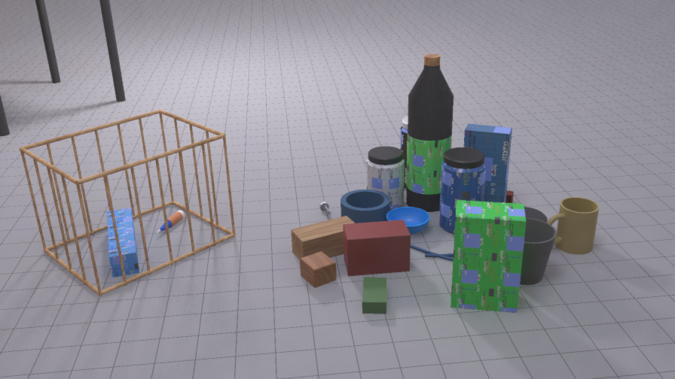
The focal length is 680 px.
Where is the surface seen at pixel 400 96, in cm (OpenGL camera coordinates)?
(19.6, 28.9, -210.5)

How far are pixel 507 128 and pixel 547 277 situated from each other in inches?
12.54

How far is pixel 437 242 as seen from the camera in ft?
4.143

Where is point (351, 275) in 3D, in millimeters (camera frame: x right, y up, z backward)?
(24, -148, -1162)

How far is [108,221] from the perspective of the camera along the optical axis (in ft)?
4.207

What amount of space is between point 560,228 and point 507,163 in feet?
0.560

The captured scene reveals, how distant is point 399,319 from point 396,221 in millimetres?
204

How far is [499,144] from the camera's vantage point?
130.2 centimetres

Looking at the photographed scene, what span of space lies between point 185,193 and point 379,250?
13.92 inches

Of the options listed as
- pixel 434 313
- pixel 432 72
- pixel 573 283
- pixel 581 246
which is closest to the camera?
pixel 434 313

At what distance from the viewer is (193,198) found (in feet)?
4.802

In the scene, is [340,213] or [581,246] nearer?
[581,246]

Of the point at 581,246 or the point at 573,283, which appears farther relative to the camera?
the point at 581,246

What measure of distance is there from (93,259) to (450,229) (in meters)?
0.640

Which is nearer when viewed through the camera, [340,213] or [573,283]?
[573,283]

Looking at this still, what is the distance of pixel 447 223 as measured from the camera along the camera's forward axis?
4.207 ft

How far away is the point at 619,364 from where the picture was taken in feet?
3.078

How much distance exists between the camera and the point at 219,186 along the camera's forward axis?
1.521m

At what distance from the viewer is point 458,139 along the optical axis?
68.95 inches

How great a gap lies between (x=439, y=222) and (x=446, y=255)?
11.4 cm

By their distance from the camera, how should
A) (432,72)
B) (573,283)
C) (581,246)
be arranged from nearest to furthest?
(573,283), (581,246), (432,72)

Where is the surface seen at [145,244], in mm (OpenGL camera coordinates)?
(-329, -93, -1158)

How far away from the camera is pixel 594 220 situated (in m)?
1.187
